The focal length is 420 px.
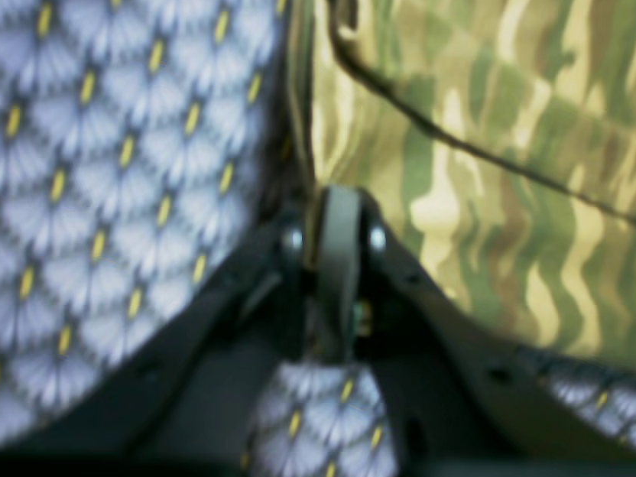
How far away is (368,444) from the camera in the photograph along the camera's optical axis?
0.189m

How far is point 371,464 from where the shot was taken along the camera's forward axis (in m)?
0.190

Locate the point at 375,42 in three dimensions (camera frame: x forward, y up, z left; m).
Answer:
(0.157, 0.074, -0.022)

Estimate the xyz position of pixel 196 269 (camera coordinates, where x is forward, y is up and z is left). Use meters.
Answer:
(0.169, -0.013, 0.049)

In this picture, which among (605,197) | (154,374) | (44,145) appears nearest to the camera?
(154,374)

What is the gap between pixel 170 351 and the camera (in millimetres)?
66

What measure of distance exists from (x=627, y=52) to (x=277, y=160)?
0.172 m

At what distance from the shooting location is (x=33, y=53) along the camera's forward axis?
5.95 inches

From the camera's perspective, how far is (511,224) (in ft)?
0.590

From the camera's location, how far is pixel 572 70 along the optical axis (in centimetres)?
18.6

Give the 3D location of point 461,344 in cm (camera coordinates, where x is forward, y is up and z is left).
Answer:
(6.8, -1.7, -2.4)

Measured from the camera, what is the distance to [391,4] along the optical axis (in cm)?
15.8

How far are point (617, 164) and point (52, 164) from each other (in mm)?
246

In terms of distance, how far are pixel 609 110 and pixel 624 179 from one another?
1.34 inches

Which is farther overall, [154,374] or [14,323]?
[14,323]

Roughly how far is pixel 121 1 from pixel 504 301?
196 millimetres

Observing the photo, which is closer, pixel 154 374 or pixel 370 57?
pixel 154 374

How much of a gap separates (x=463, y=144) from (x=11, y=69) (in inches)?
6.90

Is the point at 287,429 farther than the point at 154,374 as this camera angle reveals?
Yes

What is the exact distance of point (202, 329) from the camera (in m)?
0.071

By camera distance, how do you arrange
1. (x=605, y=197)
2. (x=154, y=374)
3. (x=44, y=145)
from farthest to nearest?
1. (x=605, y=197)
2. (x=44, y=145)
3. (x=154, y=374)

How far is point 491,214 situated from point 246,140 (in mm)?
107

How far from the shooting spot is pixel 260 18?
167 millimetres
